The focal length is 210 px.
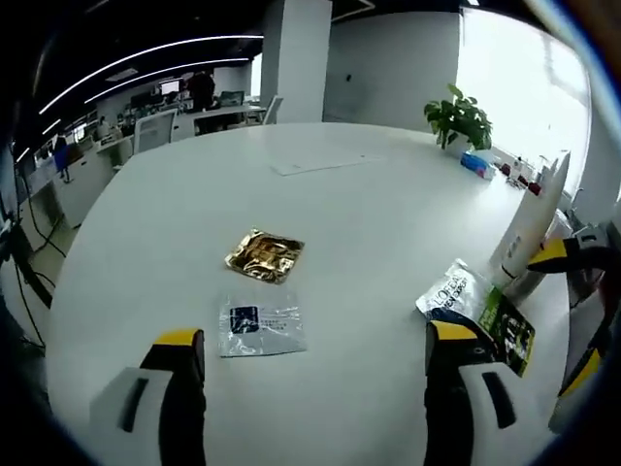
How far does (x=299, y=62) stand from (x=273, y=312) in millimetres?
2993

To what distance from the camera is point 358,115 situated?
9.251ft

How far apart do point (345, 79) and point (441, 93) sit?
166.3 centimetres

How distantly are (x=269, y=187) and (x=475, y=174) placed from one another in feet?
2.563

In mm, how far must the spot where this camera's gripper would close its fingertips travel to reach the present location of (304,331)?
30

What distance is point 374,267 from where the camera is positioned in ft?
0.654

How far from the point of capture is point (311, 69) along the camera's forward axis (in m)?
2.171

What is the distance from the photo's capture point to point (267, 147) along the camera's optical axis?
1.708ft

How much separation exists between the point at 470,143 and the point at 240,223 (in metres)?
0.994

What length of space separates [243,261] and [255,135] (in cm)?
60.1

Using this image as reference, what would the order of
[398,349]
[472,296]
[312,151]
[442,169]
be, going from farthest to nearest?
[442,169] → [312,151] → [472,296] → [398,349]

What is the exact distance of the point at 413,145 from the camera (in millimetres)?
778

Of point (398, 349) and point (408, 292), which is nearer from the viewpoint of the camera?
point (398, 349)

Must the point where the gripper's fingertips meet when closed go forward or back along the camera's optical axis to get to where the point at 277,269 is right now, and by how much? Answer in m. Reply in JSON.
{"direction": "forward", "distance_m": 0.065}

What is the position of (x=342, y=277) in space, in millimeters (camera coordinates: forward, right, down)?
(187, 26, 42)

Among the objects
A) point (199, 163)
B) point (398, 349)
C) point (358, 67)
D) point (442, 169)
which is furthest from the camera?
point (358, 67)

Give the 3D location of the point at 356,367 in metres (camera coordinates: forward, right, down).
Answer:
(0.120, 0.030, 0.095)

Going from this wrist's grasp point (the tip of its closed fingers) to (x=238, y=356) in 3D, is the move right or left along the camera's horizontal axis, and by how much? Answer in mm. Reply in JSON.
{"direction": "left", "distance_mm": 52}

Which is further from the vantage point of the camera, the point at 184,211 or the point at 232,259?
the point at 184,211

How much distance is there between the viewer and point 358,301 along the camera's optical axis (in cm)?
16.7

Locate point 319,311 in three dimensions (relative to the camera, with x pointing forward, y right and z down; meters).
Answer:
(0.158, 0.004, 0.063)

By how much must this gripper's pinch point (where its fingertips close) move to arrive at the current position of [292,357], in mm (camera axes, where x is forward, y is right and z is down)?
(0, -13, 37)

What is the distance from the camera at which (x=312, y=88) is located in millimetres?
2377

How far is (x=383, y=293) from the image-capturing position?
0.174 metres

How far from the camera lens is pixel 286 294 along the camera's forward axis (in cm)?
16.8

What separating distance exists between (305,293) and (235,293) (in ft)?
0.200

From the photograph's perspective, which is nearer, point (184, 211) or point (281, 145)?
point (184, 211)
